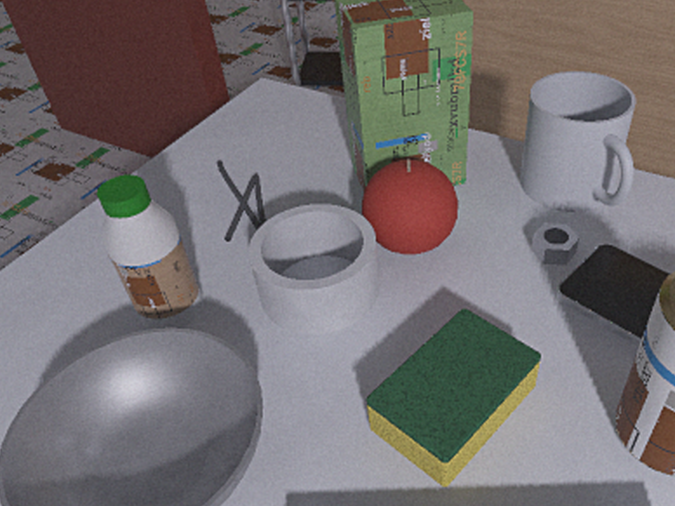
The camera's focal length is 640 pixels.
i need the depth for pixel 413,221
Use centimetres. Leave out the unit.
Answer: 48.1
Of the bowl near 131,444 and pixel 472,192, which is a longer way from the camera?
Answer: pixel 472,192
Looking at this photo, is pixel 387,440 farther from the camera than pixel 538,134? Yes or no?
Answer: No.
